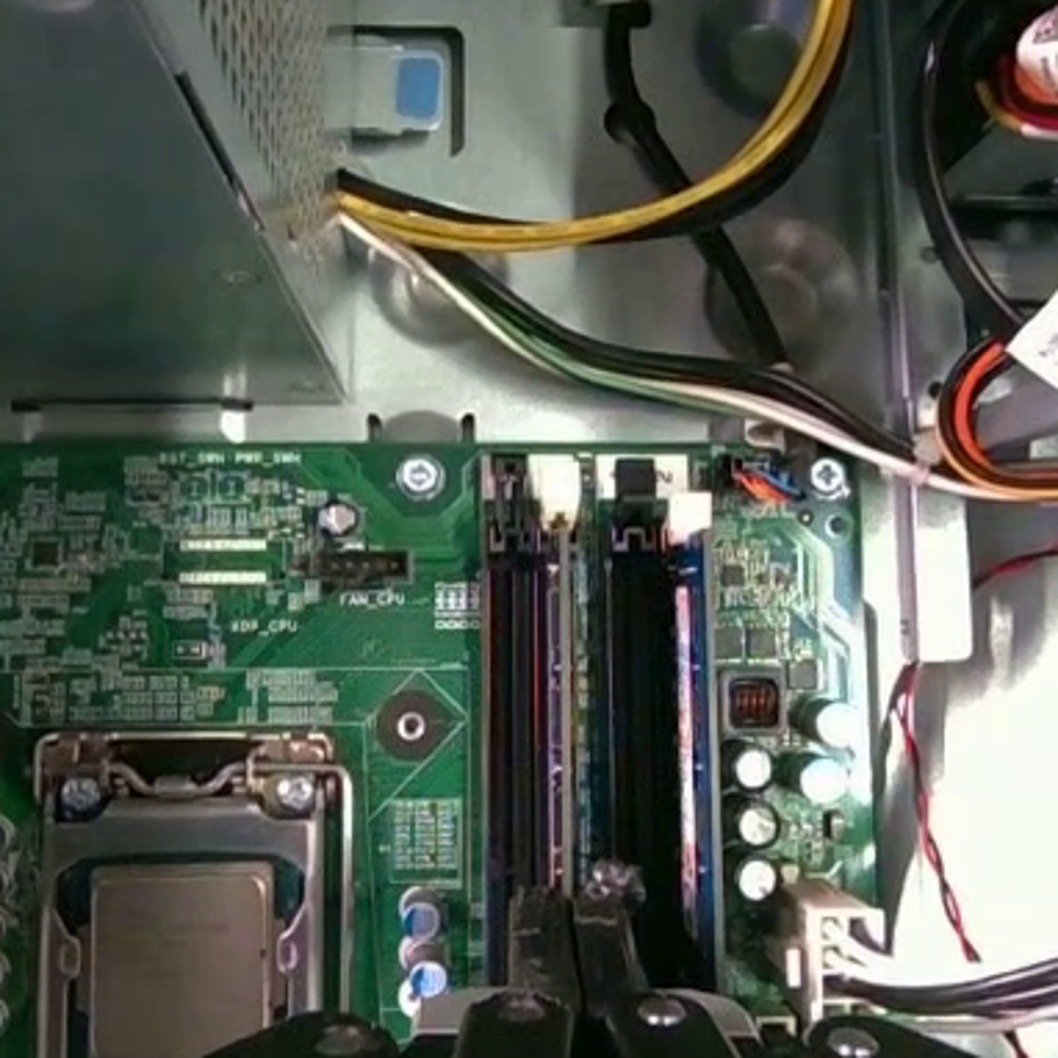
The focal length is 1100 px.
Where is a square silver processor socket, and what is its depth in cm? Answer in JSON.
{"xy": [178, 962], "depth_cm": 17.9}
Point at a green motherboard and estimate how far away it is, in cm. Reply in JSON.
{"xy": [48, 768], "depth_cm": 18.5}
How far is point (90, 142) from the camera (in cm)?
9.2
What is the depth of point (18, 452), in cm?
19.3
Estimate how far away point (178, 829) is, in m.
0.183
